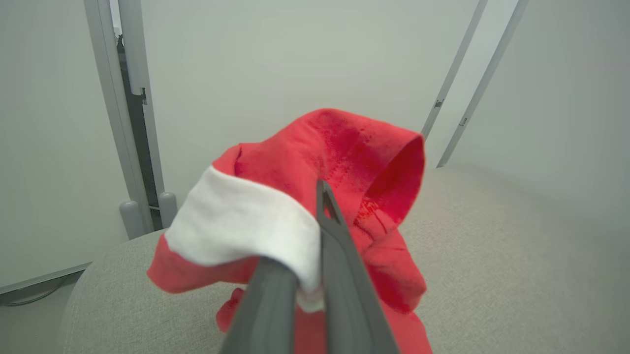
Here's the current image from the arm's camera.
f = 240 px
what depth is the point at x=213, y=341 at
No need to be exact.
0.24 m.
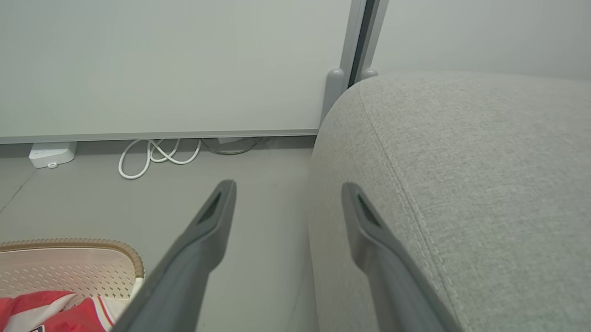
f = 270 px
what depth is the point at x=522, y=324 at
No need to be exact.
0.12 m.
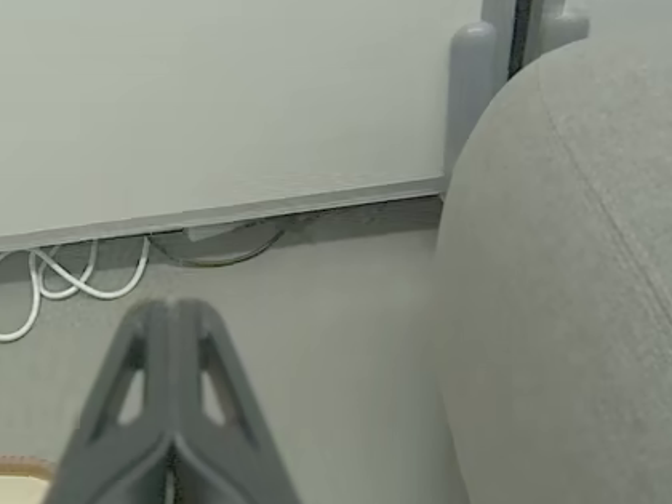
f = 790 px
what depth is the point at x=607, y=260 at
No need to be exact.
0.34 m.
